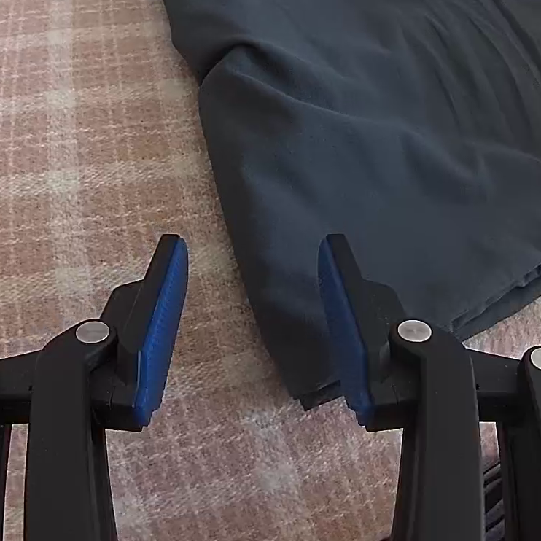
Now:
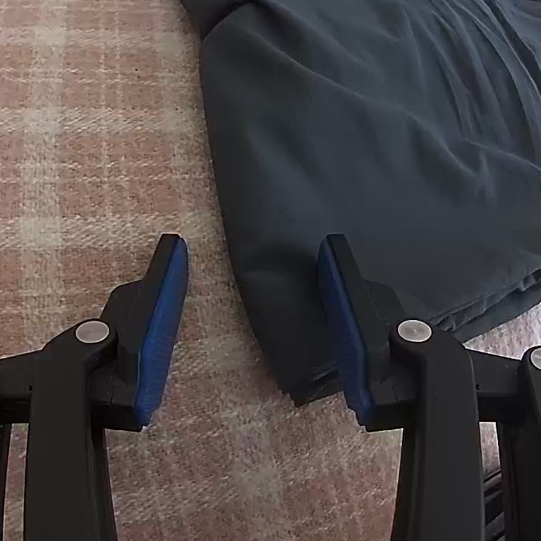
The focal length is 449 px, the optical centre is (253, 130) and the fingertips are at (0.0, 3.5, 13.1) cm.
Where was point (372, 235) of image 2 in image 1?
[372, 244]
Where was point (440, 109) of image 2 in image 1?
[435, 114]
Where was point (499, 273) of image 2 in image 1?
[497, 275]
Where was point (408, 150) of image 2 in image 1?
[403, 163]
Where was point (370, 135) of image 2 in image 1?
[365, 156]
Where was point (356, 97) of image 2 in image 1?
[350, 120]
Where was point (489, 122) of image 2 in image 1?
[487, 118]
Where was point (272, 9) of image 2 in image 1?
[262, 49]
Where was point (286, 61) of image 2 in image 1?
[279, 97]
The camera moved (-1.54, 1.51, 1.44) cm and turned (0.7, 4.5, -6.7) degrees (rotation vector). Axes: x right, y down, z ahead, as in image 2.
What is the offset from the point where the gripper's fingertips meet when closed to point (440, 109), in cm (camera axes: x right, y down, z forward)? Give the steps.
In image 1: (435, 114)
Lens distortion: large, but it has little effect on this depth
With the camera's turn undone = (435, 114) rotated by (-0.7, -4.5, 6.7) degrees = (395, 139)
Shift in x = 395 − 440 = -45 px
Pixels from centre = 395 − 253 = 142 px
Depth = (focal length × move right − pixels from centre × move ahead) ÷ shift = (449 × (-1.54) − 142 × 1.44) ÷ (-45) = (-691.46 − 204.48) ÷ (-45) = -895.94 ÷ (-45) = 19.9 cm
Right of the camera ≈ 8.8 cm
Down from the camera ≈ -1.0 cm
Offset = (right, down, depth) − fingertips = (8.8, -1.0, 19.9) − (0.0, 3.5, 13.1) = (8.8, -4.5, 6.8) cm
Between the fingers? no
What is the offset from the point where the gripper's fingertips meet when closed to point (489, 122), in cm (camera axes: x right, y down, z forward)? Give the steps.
In image 1: (487, 118)
Lens distortion: large, but it has little effect on this depth
With the camera's turn undone = (487, 118) rotated by (-0.7, -4.5, 6.7) degrees = (443, 148)
Shift in x = 443 − 489 = -46 px
Pixels from centre = 443 − 253 = 190 px
Depth = (focal length × move right − pixels from centre × move ahead) ÷ shift = (449 × (-1.54) − 190 × 1.44) ÷ (-46) = (-691.46 − 273.6) ÷ (-46) = -965.06 ÷ (-46) = 21.0 cm
Right of the camera ≈ 12.3 cm
Down from the camera ≈ -0.4 cm
Offset = (right, down, depth) − fingertips = (12.3, -0.4, 21.0) − (0.0, 3.5, 13.1) = (12.3, -3.9, 7.9) cm
Between the fingers? no
